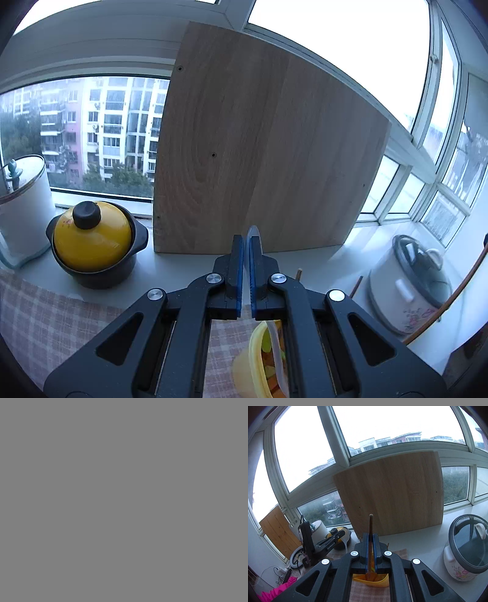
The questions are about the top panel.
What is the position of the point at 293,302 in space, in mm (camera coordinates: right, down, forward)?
(19, 42, 62)

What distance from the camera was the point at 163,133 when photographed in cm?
24.7

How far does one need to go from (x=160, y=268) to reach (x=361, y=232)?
0.709m

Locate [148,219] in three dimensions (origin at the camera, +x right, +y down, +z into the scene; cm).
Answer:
(-22.2, 5.9, 39.3)

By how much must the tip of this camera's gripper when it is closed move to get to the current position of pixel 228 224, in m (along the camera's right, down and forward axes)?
(-0.031, 0.024, 0.223)

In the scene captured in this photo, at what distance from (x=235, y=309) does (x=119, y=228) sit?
26.2cm

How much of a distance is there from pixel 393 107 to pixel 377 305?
0.672 metres

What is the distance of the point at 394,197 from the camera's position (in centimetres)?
70.6

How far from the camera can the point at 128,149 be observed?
354 mm

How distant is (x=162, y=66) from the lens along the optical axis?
235 millimetres

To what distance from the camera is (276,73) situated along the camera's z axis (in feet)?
0.836

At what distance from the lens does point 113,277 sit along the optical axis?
216 millimetres

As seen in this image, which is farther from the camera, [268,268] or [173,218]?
[173,218]

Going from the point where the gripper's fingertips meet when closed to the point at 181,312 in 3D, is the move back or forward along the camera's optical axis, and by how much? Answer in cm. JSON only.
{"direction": "back", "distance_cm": 7.5}

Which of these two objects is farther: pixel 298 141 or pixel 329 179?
pixel 329 179

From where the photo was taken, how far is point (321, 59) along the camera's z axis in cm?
33.2

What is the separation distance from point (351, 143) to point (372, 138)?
94 millimetres

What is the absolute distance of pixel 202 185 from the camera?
0.302m

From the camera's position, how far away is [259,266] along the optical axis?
8.5cm

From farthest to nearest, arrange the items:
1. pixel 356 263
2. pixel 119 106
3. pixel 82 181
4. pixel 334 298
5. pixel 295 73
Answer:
pixel 356 263 → pixel 82 181 → pixel 119 106 → pixel 295 73 → pixel 334 298

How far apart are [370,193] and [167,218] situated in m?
0.801

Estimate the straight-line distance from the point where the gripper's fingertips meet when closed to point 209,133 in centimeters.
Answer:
19.4

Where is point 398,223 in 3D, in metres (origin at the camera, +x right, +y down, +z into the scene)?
(0.977, 0.190, 0.880)

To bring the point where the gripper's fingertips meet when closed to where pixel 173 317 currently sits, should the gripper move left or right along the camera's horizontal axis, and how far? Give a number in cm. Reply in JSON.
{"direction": "left", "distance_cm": 2.9}

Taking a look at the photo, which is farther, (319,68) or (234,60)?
(319,68)

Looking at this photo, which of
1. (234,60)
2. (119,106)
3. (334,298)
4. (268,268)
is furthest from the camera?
(119,106)

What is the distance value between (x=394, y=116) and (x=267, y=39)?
0.567m
